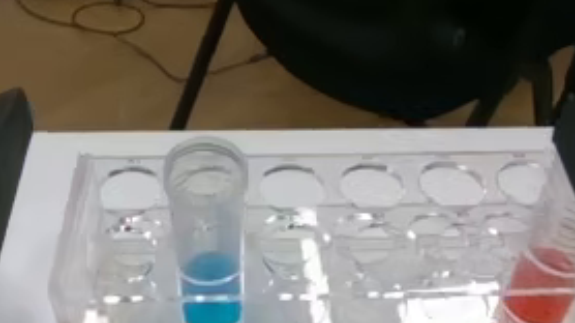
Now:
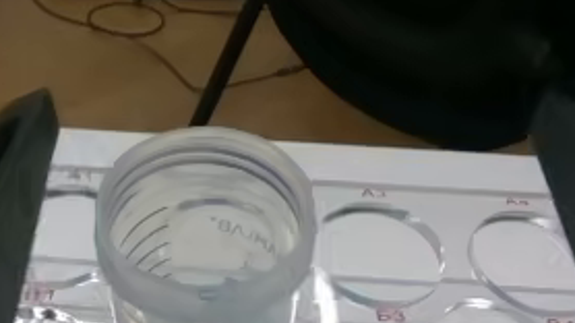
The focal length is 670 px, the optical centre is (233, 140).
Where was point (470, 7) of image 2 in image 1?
[399, 4]
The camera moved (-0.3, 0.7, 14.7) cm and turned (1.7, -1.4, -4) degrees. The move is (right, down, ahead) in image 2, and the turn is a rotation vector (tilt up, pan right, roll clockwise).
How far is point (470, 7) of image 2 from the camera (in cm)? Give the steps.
Match in image 1: (399, 4)
Lens distortion: small
Without the rotation = (399, 4) rotated by (-1.7, 1.4, 4) degrees = (424, 36)
Disparity in x = 424 − 470 = -46 px
Pixels from centre = 424 − 233 = 191 px
Depth = (focal length × move right − pixels from centre × move ahead) ÷ disparity = (670 × (-0.3) − 191 × 14.7) ÷ (-46) = (-201 − 2807.7) ÷ (-46) = -3008.7 ÷ (-46) = 65.4 cm
